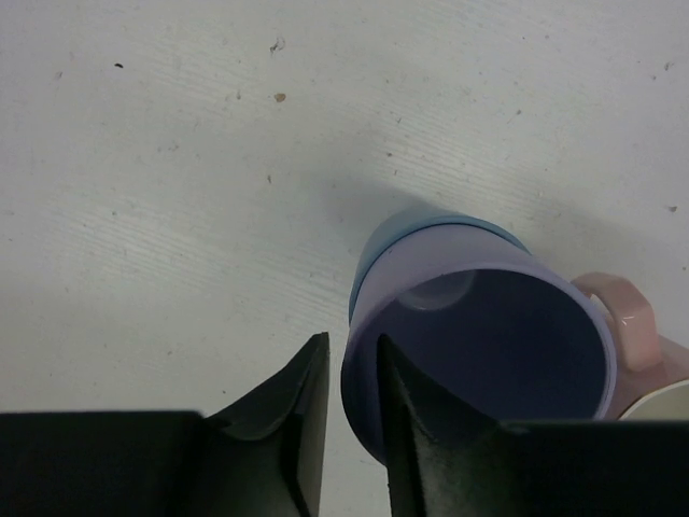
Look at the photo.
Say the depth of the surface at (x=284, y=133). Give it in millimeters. about 246 mm
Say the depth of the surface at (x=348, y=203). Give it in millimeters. about 258 mm
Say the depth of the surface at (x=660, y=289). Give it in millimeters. about 274 mm
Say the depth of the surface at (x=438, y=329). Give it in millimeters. about 216 mm
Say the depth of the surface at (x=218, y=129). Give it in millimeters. about 245 mm
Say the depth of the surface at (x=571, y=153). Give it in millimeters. about 249 mm
